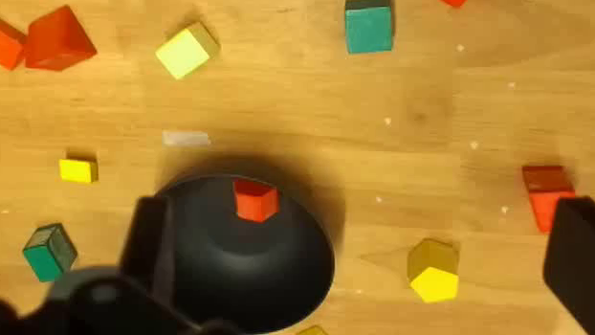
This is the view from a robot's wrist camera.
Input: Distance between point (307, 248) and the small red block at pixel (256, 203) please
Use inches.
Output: 3.4
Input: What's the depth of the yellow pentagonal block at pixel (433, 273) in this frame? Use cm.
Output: 60.5
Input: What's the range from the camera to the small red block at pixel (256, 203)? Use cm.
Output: 57.7
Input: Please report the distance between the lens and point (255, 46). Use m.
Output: 0.555
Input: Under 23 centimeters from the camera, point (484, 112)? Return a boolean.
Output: False
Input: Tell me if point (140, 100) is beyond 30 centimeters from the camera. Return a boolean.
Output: True
